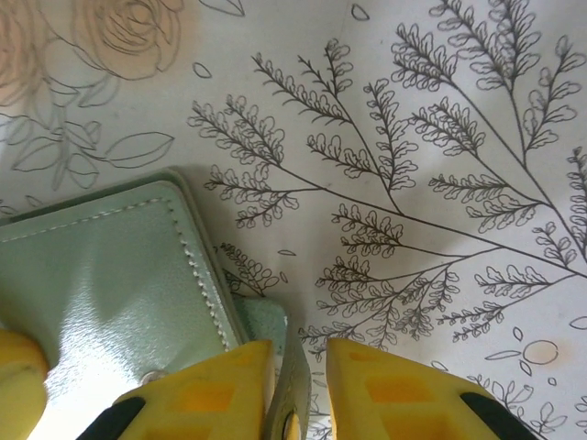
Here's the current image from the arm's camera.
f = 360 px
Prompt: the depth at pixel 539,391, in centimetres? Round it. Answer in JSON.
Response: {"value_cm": 11}

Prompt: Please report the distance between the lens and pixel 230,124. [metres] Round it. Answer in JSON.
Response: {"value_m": 0.09}

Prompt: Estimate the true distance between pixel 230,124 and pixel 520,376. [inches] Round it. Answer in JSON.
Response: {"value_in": 4}

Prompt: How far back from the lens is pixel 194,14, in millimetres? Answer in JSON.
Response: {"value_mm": 79}

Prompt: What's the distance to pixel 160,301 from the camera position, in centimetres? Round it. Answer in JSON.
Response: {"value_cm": 10}

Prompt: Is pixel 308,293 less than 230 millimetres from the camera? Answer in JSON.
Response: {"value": true}

